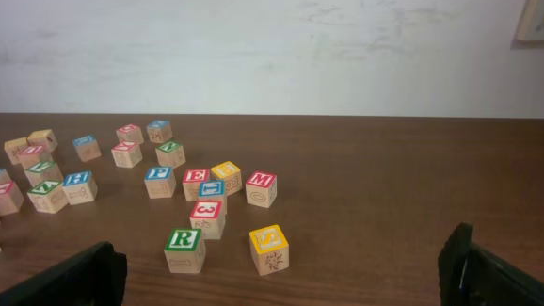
### What's the depth to the surface at (504, 8)? Tell me briefly.
Roughly 49.2 cm.

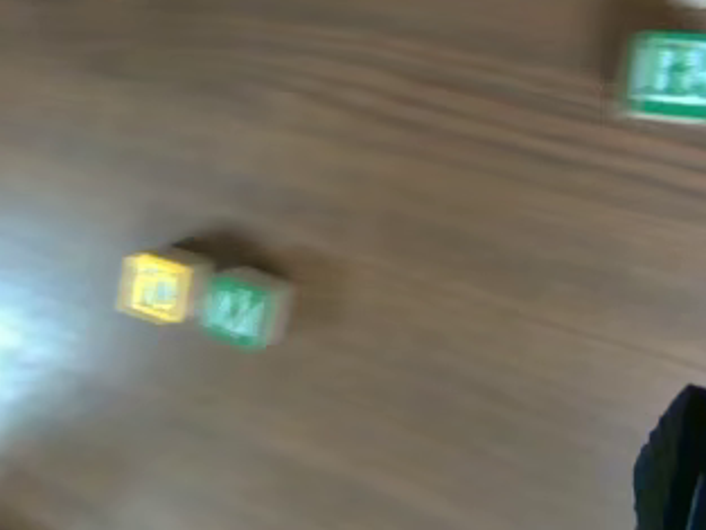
### What's the depth to the surface at (389, 190)? Tell me briefly.
Roughly 35.1 cm.

